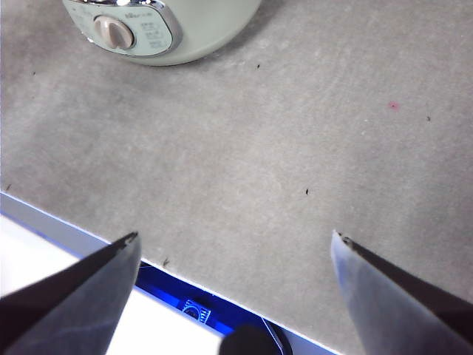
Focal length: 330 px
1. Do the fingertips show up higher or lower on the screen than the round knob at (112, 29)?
lower
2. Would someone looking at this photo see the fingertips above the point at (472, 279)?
yes
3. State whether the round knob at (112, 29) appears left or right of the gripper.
left
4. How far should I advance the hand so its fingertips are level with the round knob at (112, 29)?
0.238 m
